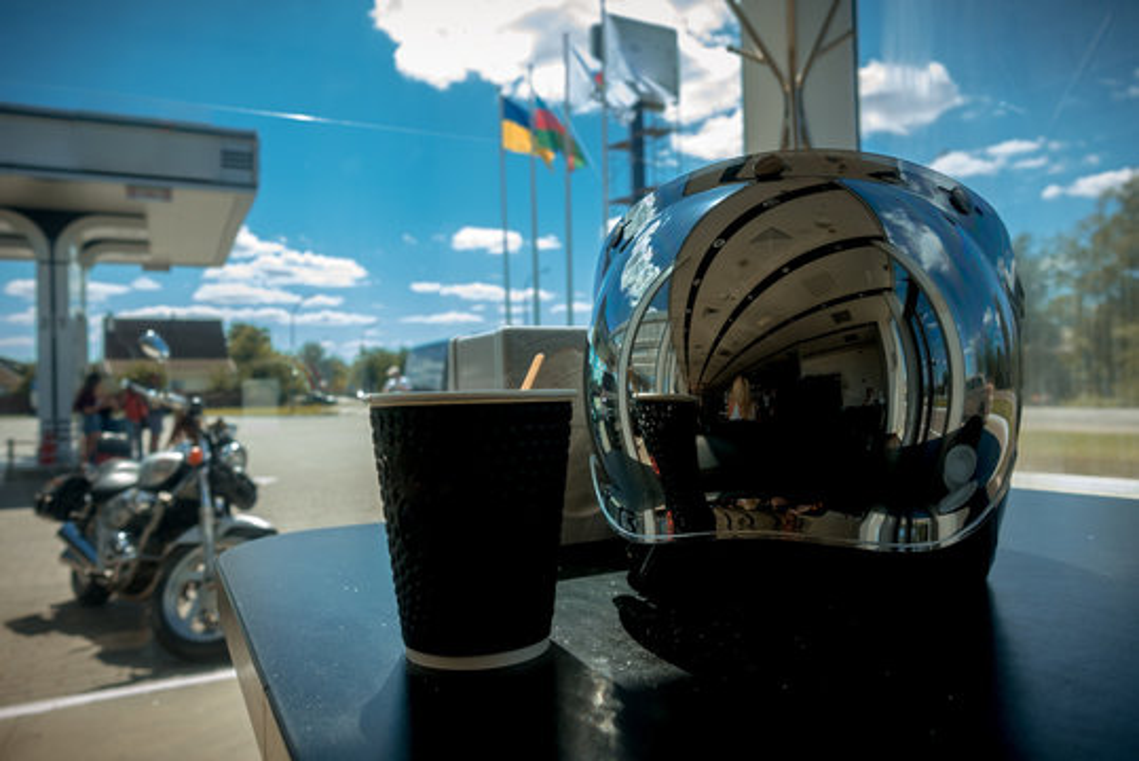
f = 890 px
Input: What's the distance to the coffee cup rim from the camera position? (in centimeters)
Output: 38.7 centimeters.
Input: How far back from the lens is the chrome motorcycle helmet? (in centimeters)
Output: 40.9 centimeters.
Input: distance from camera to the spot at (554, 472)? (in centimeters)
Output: 40.1 centimeters.
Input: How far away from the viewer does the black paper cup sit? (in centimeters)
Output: 38.8 centimeters.
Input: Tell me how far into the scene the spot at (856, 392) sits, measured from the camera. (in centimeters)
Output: 40.3 centimeters.
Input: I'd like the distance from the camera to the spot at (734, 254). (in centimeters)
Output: 42.2 centimeters.
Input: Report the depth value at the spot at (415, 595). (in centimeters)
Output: 39.5 centimeters.
